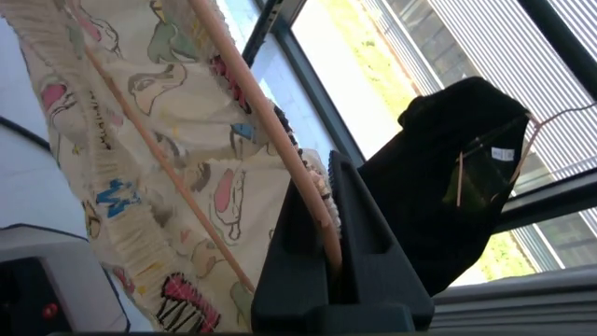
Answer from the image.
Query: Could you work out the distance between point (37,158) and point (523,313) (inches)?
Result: 55.5 in.
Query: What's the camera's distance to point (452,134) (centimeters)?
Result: 56.7 cm.
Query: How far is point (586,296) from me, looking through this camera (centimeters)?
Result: 58.2 cm.
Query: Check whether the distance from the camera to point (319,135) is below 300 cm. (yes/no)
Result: Yes.
